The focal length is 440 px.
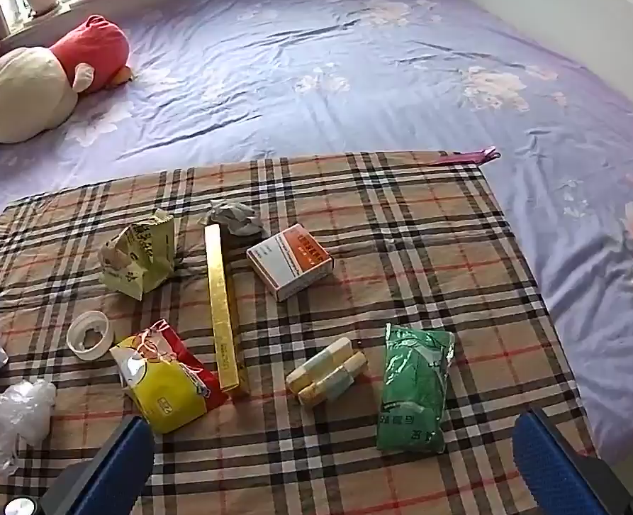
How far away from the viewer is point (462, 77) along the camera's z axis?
1057mm

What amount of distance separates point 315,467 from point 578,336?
511 mm

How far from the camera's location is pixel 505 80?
1039mm

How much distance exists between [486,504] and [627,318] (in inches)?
21.47

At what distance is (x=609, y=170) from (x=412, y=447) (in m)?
0.88

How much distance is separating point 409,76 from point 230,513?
3.582ft

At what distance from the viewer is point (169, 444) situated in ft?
0.83

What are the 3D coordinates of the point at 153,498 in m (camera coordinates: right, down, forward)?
(-0.104, 0.147, 0.229)

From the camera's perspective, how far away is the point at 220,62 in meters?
1.16

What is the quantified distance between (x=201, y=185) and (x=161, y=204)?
0.05 meters

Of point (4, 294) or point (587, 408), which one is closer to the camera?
point (4, 294)

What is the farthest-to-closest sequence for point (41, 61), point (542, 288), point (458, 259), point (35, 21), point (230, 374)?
1. point (35, 21)
2. point (41, 61)
3. point (542, 288)
4. point (458, 259)
5. point (230, 374)

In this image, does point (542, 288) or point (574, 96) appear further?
point (574, 96)

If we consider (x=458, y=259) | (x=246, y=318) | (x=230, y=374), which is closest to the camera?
(x=230, y=374)

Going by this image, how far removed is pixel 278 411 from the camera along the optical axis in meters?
0.27

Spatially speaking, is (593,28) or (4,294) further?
(593,28)

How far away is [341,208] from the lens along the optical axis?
0.40 m

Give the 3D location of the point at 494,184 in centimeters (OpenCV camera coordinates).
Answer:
(34.0, -14.5, 78.6)

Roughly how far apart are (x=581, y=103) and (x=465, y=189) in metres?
0.84

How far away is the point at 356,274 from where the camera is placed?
0.34m

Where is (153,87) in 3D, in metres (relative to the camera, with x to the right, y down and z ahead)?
(-0.454, -0.478, 1.094)

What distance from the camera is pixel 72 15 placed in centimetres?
134.9

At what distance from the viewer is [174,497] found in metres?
0.23
